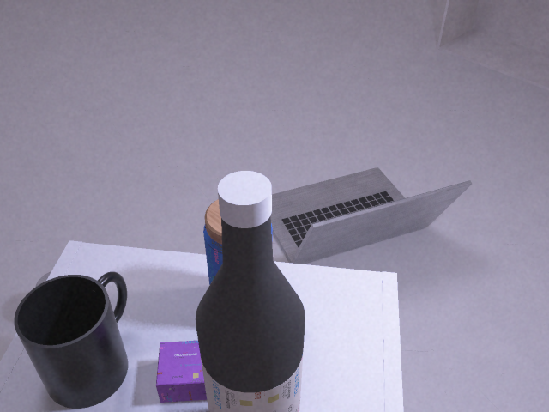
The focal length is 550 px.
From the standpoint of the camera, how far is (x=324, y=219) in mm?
1217

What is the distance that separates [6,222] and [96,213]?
0.199m

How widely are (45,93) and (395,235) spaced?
1128mm

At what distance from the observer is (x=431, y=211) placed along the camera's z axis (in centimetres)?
111.0

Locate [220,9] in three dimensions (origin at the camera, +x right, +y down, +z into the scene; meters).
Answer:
(-0.211, -0.761, 2.126)

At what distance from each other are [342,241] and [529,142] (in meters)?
0.692

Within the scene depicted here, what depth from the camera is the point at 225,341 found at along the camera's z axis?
1.153 ft

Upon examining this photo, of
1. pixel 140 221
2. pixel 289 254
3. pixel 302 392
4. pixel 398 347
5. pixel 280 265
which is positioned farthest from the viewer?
pixel 140 221

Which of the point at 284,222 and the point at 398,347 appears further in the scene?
the point at 284,222

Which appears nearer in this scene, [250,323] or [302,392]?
[250,323]

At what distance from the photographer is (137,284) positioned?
2.108 feet

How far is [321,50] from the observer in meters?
1.861

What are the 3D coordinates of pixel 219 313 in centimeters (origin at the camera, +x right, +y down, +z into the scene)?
(-3.5, 6.8, 34.9)

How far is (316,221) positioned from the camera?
1.213 metres

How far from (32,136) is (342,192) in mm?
852

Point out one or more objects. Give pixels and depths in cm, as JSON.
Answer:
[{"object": "bottle", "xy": [250, 310], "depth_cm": 34.1}, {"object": "mug", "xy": [65, 320], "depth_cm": 55.4}, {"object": "laptop", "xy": [355, 226], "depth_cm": 101.9}]

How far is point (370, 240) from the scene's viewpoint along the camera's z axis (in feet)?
3.781

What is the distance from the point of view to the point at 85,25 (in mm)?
2017
